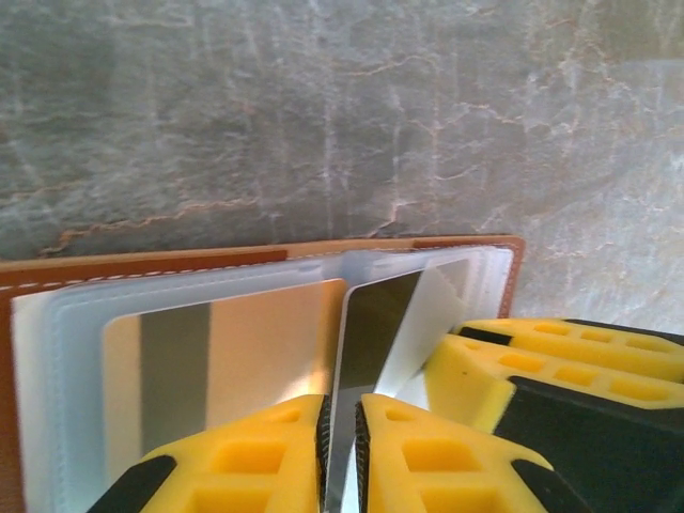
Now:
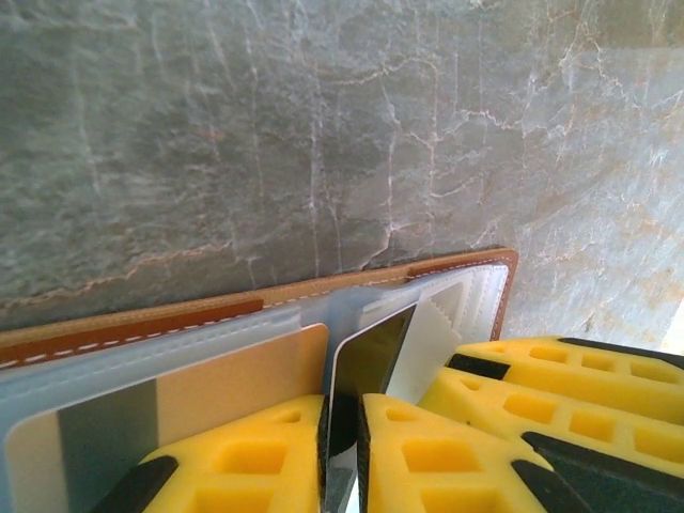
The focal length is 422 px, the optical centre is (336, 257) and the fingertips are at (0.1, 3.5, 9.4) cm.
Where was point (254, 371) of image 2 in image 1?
[284, 311]
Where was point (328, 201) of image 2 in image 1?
[340, 173]
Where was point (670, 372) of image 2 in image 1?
[667, 346]
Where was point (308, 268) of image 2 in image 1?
[322, 230]
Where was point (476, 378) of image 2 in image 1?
[479, 343]
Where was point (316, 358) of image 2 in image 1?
[335, 307]
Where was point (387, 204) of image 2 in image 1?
[393, 181]
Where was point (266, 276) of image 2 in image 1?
[286, 232]
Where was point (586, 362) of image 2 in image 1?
[585, 336]
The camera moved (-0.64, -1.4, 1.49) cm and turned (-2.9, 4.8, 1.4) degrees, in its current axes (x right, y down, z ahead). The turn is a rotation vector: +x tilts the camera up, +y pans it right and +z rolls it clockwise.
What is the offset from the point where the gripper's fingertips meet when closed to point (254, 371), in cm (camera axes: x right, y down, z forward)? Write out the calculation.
Same point in image 1: (284, 311)
Lens distortion: small
Without the rotation = (284, 311) rotated by (2.9, -4.8, -1.4) degrees = (249, 292)
Shift in y = 292 − 371 = -79 px
Pixels from centre = 292 − 257 = 35 px
Depth = (focal length × move down − pixels from centre × move ahead) / shift = (422 × (-1.4) − 35 × 1.49) / (-79) = (-590.8 − 52.15) / (-79) = -642.95 / (-79) = 8.1 cm
Right of the camera = (x − centre x) × depth / focal length = (254 − 336) × 8.1 / 422 = -1.6 cm
Down from the camera = (y − centre y) × depth / focal length = (371 − 257) × 8.1 / 422 = 2.2 cm
From the fingertips = (right, down, depth) − fingertips = (-1.6, 2.2, 8.1) − (0.1, 3.5, 9.4) = (-1.7, -1.3, -1.3) cm
Between the fingers? maybe
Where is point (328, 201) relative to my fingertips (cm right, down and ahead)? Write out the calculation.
Same point in image 1: (340, 173)
Lens distortion: small
Without the rotation = (340, 173) rotated by (2.9, -4.8, -1.4) degrees = (302, 151)
Shift in y = 151 − 201 = -50 px
Pixels from centre = 151 − 257 = -106 px
Depth = (focal length × move down − pixels from centre × move ahead) / shift = (422 × (-1.4) − (-106) × 1.49) / (-50) = (-590.8 − (-157.94)) / (-50) = -432.86 / (-50) = 8.7 cm
Right of the camera = (x − centre x) × depth / focal length = (328 − 336) × 8.7 / 422 = -0.2 cm
Down from the camera = (y − centre y) × depth / focal length = (201 − 257) × 8.7 / 422 = -1.2 cm
From the fingertips = (right, down, depth) − fingertips = (-0.2, -1.2, 8.7) − (0.1, 3.5, 9.4) = (-0.3, -4.7, -0.7) cm
Between the fingers? no
